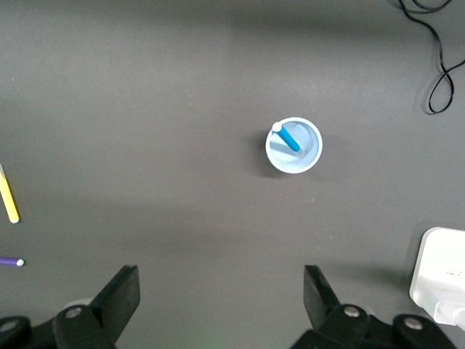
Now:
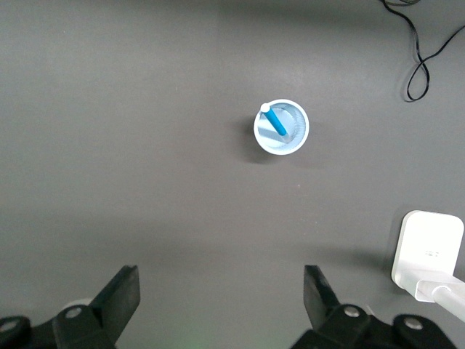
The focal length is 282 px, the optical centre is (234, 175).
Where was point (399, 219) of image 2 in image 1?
[418, 235]
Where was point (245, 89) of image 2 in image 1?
[259, 103]
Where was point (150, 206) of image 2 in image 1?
[164, 218]
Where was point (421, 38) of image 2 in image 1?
[445, 47]
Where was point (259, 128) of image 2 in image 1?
[272, 143]
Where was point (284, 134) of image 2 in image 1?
[297, 149]
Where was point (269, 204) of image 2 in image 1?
[283, 218]
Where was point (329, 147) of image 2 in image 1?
[344, 161]
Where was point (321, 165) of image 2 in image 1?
[336, 179]
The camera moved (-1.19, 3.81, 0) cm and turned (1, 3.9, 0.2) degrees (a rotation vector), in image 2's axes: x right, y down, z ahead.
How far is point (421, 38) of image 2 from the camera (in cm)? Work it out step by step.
Match in image 1: (445, 47)
Lens distortion: small
With the camera's turn undone = (445, 47) rotated by (-1, -3.9, -0.2) degrees = (415, 58)
Disparity in y = 58 - 38 = 20 px
Pixels from centre = 58 - 175 = -117 px
Depth = (focal length · move down - pixels from centre · move ahead) / disparity = (282 · 3.81 - (-117) · 0) / 20 = (1074.42 - 0) / 20 = 1074.42 / 20 = 53.7 cm
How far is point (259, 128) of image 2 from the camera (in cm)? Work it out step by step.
Match in image 1: (272, 143)
Lens distortion: small
With the camera's turn undone = (272, 143) rotated by (-1, -3.9, -0.2) degrees = (252, 148)
Disparity in y = 148 - 128 = 20 px
Pixels from centre = 148 - 175 = -27 px
Depth = (focal length · move down - pixels from centre · move ahead) / disparity = (282 · 3.81 - (-27) · 0) / 20 = (1074.42 - 0) / 20 = 1074.42 / 20 = 53.7 cm
